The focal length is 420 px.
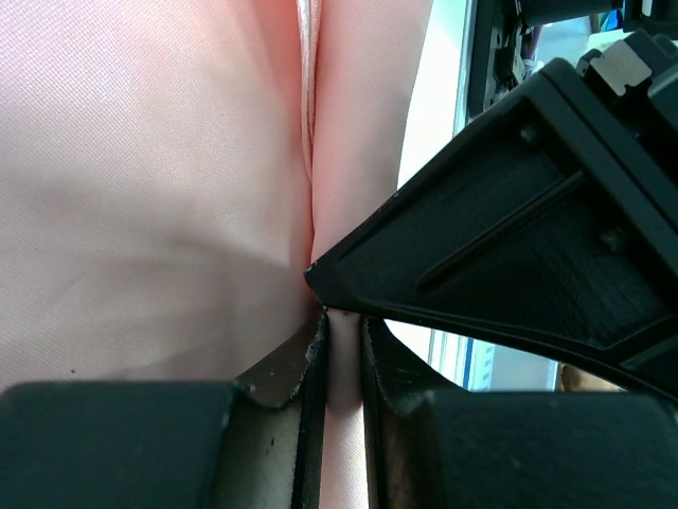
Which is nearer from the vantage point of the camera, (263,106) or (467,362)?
(263,106)

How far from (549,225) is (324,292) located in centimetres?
6.5

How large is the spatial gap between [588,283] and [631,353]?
17 millimetres

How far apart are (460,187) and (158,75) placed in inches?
2.97

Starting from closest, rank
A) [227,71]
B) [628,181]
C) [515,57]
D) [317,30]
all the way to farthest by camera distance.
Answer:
[628,181], [227,71], [317,30], [515,57]

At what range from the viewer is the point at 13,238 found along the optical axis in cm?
7.3

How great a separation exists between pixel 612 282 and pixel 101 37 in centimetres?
12.0

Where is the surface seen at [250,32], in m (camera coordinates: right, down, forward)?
(-0.026, -0.061, 0.112)

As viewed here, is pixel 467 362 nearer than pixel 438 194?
No

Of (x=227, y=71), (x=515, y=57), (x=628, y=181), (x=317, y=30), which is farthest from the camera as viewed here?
(x=515, y=57)

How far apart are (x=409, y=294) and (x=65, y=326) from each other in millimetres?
80

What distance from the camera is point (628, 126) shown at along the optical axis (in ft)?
0.266

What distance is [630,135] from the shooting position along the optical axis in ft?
0.260

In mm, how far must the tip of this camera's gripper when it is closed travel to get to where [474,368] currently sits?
200

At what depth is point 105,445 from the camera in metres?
0.031

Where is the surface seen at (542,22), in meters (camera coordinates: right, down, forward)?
(0.127, -0.149, 0.263)

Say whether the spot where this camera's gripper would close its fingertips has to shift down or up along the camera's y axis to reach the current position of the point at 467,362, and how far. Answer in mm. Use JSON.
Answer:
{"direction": "down", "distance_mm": 57}

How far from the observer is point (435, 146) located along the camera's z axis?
8.77 inches

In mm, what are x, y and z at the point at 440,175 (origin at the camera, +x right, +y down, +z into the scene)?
(24, -20, 105)

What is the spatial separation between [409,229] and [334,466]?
3.37 inches

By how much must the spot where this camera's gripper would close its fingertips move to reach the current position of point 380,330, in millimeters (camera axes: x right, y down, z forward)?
(12, 2, -35)

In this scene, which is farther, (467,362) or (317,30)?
(467,362)

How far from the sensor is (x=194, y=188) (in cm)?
10.2

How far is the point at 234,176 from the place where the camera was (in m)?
0.112

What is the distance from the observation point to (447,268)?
0.107 meters

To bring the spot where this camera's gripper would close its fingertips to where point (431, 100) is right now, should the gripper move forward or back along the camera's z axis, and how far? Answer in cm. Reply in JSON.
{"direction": "forward", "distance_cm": 6.3}

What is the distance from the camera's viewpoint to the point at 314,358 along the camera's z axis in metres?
0.094
